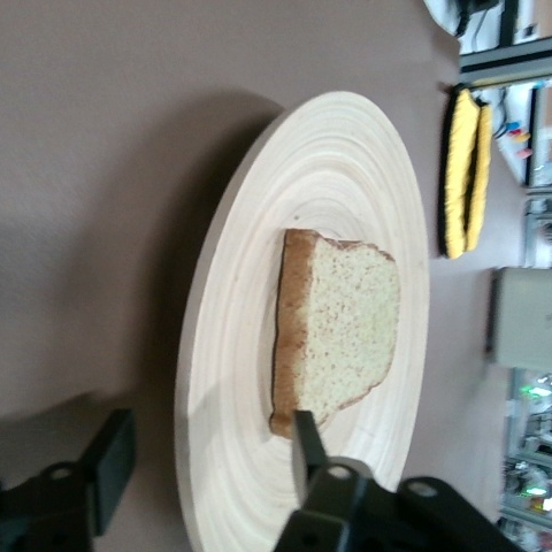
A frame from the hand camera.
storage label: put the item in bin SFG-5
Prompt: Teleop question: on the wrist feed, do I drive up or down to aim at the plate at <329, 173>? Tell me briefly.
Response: Up, in its own frame.

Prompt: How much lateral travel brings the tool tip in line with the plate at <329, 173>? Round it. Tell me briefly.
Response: 6 cm right, roughly.

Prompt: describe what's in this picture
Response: a slice of bread sits on a round wooden plate on a brownish-grey table, with black gripper fingers in front and a yellow and black item and some equipment in the background.

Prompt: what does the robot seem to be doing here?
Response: grasping a slice of bread

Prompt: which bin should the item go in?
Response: it should go in bin SFG-5.

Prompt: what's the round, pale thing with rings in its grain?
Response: a wooden plate

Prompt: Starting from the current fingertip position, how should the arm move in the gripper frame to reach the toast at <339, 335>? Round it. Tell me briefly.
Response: Approximately 7 cm right, 2 cm up and 12 cm forward.

